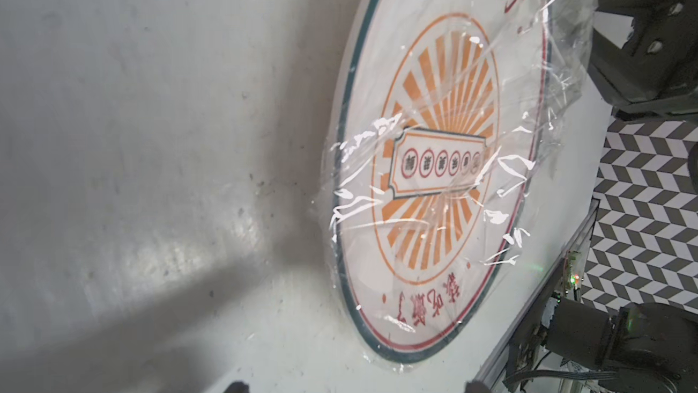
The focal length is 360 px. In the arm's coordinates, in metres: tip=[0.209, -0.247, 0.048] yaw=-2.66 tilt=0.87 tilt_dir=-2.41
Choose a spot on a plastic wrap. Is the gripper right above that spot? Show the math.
Plastic wrap: pixel (568, 9)
Where the gripper would land: (253, 328)
Error right in the picture ≈ 0.187 m
Error up in the picture ≈ 0.100 m
Picture right, in the arm's axes = (cos(yaw), sin(yaw)) = (cos(-2.66), sin(-2.66)) = (-0.886, -0.463)
Picture up, in the arm's axes = (-sin(yaw), cos(yaw)) = (0.463, -0.886)
Move = error right × picture right + error up × picture up = 0.187 × (-0.886, -0.463) + 0.100 × (0.463, -0.886) = (-0.119, -0.175) m
Target = tip + move = (0.209, -0.247) + (-0.119, -0.175) = (0.090, -0.422) m
Length of the move = √((-0.119)² + (-0.175)²) = 0.212 m
Lined up (within 0.02 m)? 0.212 ≥ 0.02, so no
